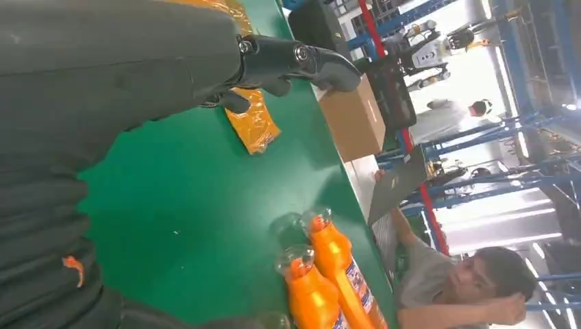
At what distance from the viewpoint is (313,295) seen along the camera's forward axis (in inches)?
17.36

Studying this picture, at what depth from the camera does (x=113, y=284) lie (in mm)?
247

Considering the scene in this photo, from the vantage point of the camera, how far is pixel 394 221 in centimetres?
142.0

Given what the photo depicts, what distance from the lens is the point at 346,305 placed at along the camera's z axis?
543 millimetres

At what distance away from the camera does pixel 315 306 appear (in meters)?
0.436
